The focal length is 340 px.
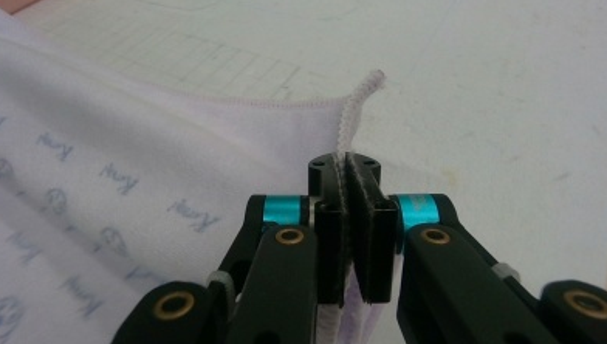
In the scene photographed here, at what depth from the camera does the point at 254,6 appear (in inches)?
12.27

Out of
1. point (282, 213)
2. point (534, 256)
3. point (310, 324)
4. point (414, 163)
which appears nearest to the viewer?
point (310, 324)

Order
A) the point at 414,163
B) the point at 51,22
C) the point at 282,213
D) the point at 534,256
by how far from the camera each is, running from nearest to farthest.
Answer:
the point at 282,213, the point at 534,256, the point at 414,163, the point at 51,22

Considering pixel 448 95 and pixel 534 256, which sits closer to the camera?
pixel 534 256

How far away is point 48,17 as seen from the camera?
1.180ft

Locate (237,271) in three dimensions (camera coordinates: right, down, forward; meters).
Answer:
(-0.014, 0.021, 0.070)

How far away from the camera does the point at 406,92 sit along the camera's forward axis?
218 mm

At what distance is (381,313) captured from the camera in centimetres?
13.1

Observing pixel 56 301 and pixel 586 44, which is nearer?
pixel 56 301

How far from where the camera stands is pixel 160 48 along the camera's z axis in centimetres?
29.1

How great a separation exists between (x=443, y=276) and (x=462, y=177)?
0.131 metres

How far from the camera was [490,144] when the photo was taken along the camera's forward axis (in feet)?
0.607

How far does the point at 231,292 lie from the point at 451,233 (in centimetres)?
4.6

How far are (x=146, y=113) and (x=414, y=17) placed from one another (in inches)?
8.48

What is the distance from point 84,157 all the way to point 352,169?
0.156 m

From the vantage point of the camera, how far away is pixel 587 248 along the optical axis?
5.76 inches

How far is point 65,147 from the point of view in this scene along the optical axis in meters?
0.184

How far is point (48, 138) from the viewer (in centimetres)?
18.8

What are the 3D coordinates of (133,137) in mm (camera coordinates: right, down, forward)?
(-87, -18, 172)

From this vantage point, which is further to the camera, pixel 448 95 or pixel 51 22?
pixel 51 22

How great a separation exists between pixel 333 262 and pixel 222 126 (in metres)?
0.121

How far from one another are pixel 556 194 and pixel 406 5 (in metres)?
0.194

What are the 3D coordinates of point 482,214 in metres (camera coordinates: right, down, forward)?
(0.086, 0.021, 0.161)
